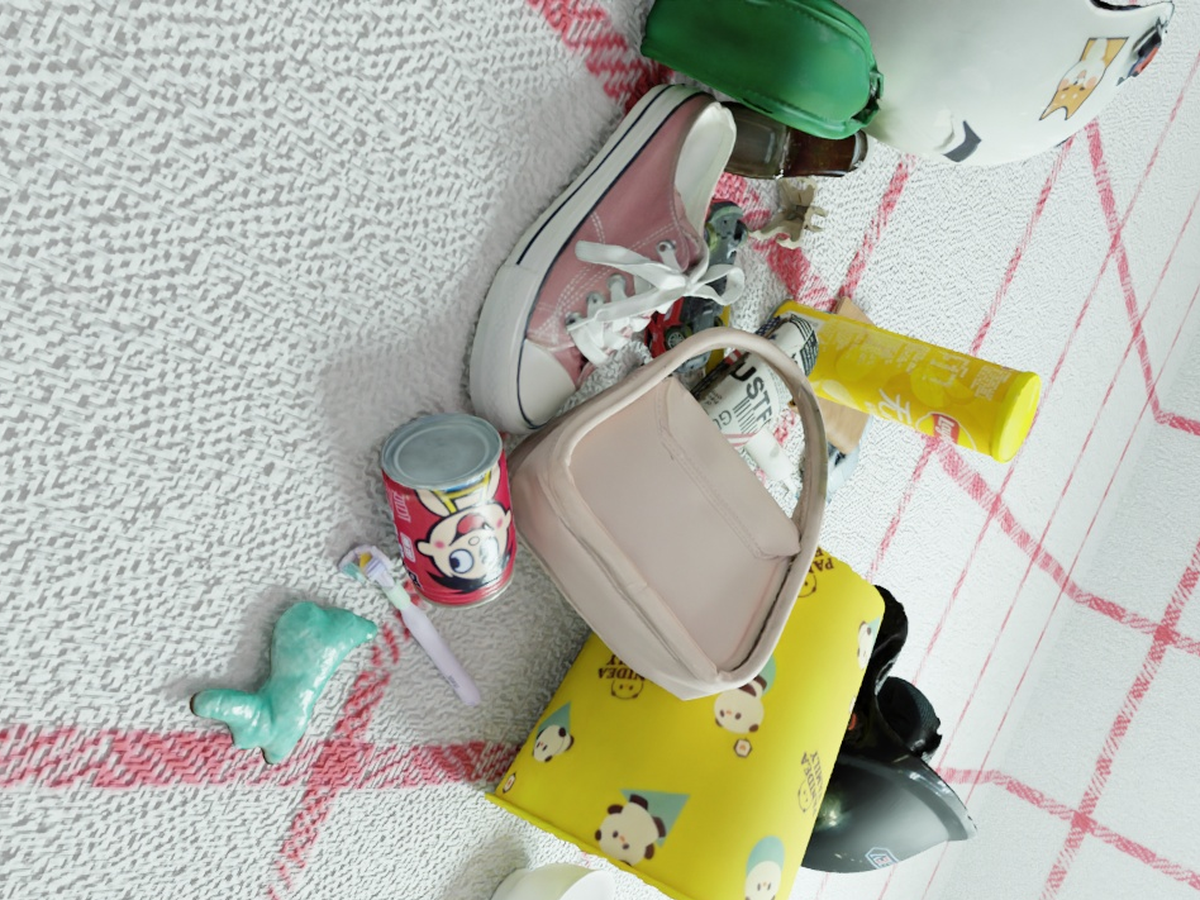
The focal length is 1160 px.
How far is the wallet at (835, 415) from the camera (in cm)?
105.4
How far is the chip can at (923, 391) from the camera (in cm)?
90.8
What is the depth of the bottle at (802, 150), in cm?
80.2
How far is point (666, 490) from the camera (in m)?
0.69
